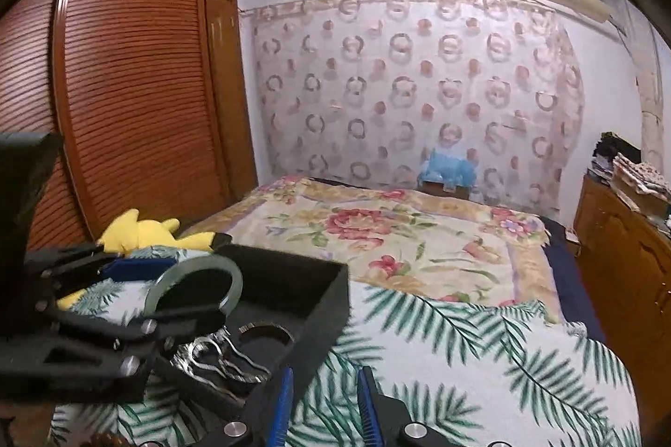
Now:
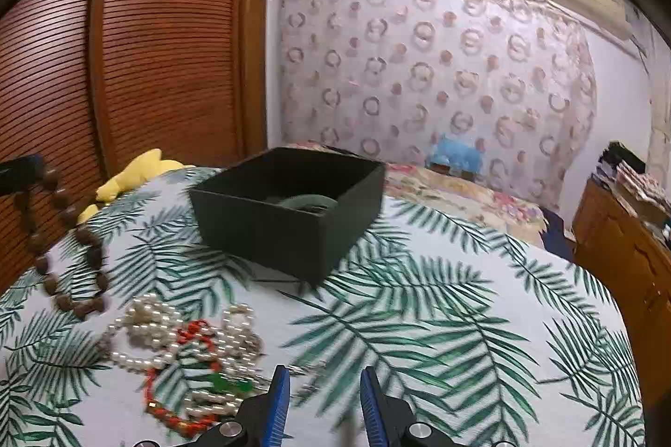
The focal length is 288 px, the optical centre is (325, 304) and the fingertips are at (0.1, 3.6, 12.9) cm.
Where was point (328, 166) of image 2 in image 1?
[295, 275]
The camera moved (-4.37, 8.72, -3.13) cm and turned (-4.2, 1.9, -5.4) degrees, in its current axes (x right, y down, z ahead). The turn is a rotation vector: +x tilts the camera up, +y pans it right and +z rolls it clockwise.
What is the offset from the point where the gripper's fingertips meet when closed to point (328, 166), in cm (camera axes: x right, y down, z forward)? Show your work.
Match in image 1: (295, 275)
Lens distortion: too large to triangulate
Estimated depth ≈ 26.3 cm
Right of the camera ≈ 0.3 cm
Down from the camera ≈ -13.8 cm
Offset = (right, down, depth) − fingertips = (0.3, -13.8, 26.3) − (0.1, 3.6, 12.9) = (0.2, -17.4, 13.4) cm
Would closing now pinch that exact spot? no
